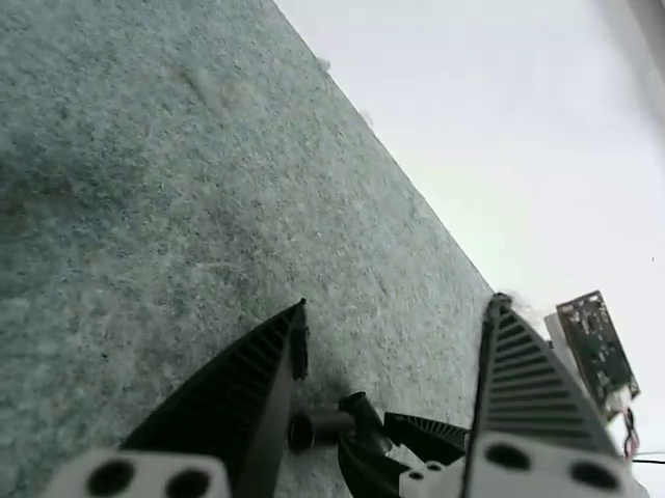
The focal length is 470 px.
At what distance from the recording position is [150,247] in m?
0.199

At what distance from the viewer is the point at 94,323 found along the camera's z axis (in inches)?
6.64

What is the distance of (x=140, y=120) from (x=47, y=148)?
0.167 ft

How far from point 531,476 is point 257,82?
29.5 centimetres

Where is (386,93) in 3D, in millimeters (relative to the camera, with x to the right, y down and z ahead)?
(48, -138, 413)

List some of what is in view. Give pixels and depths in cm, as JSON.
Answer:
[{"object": "sleeve", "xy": [317, 425], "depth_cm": 21.6}]

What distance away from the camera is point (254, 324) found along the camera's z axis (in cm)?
22.8

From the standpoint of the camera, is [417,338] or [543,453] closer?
[543,453]

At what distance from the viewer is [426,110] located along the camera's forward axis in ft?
1.361

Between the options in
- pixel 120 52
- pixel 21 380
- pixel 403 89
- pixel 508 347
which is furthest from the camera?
pixel 403 89

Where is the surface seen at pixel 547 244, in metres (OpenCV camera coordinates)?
(0.215, -0.006, 0.468)

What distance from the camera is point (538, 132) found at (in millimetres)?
407

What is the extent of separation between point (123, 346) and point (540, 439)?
0.483 ft

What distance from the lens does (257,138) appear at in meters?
0.288

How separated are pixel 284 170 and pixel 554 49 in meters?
0.243

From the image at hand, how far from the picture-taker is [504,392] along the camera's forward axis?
0.092 meters

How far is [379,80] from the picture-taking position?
40.7 centimetres
